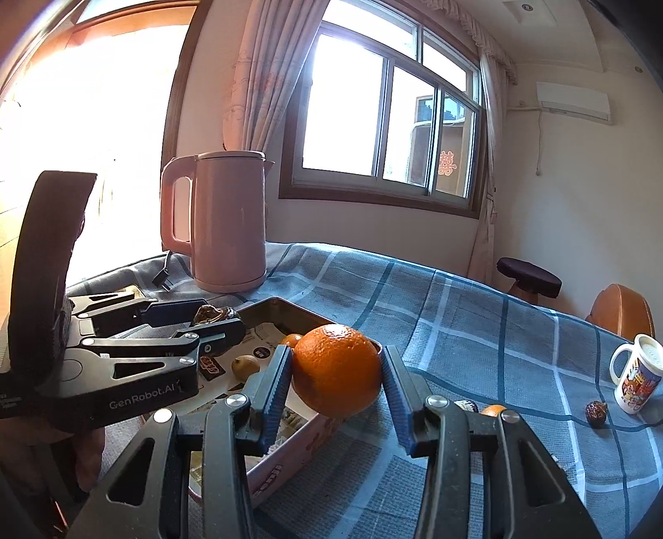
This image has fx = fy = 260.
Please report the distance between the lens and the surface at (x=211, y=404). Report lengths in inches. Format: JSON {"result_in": 7.4}
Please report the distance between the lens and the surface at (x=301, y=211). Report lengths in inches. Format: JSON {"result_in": 47.6}
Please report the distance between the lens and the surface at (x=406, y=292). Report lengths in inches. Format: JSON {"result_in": 15.2}
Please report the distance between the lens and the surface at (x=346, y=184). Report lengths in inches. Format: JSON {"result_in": 52.2}
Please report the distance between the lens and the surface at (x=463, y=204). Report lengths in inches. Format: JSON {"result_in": 76.7}
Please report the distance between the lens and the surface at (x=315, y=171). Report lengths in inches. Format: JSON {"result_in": 47.3}
